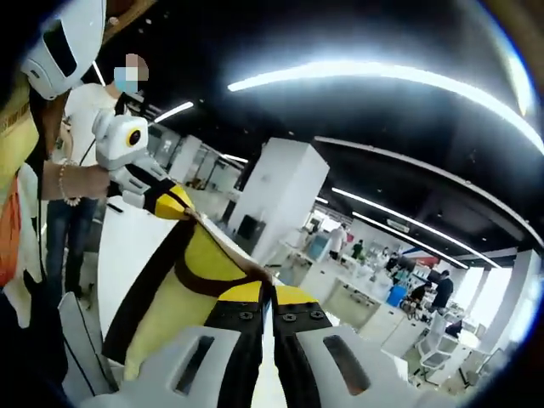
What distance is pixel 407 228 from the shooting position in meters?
4.38

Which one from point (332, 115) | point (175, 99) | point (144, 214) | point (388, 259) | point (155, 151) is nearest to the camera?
point (144, 214)

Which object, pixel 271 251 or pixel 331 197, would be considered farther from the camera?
pixel 331 197

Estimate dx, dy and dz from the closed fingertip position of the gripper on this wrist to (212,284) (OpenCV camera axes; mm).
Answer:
(-64, 20, 26)

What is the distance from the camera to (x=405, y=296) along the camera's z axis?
160.5 centimetres

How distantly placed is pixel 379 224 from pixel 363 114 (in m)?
4.51

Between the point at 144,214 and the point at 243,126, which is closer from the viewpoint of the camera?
the point at 144,214

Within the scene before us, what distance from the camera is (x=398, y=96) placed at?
51.06 inches

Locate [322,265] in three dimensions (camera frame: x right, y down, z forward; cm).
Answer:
(78.6, 87.5, 242.0)

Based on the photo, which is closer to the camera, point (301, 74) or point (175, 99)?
point (301, 74)

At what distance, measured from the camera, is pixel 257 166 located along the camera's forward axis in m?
3.72

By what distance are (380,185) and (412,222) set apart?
1.68 metres

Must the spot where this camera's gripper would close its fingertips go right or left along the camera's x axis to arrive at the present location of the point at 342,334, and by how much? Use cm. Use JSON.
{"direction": "right", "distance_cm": 1.8}

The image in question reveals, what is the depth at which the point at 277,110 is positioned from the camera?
2822mm

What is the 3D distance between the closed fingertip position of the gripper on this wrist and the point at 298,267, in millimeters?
4443

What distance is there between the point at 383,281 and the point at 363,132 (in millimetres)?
2136

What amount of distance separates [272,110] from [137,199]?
3.17m

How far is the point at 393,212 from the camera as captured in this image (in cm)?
400.2

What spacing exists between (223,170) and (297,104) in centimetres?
426.8

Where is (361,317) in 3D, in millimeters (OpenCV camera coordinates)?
(1871, 2250, 2730)

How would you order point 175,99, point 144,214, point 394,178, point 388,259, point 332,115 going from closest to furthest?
1. point 144,214
2. point 332,115
3. point 394,178
4. point 175,99
5. point 388,259

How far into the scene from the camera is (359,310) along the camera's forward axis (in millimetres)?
2996

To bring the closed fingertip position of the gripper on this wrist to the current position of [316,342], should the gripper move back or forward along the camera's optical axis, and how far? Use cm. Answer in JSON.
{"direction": "back", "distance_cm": 7.7}

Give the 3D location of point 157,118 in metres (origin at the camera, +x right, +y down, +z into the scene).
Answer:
(-4.028, -3.158, 5.129)

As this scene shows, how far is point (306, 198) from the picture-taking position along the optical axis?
11.518 ft

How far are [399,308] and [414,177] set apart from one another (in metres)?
2.17

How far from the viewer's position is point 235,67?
2.06m
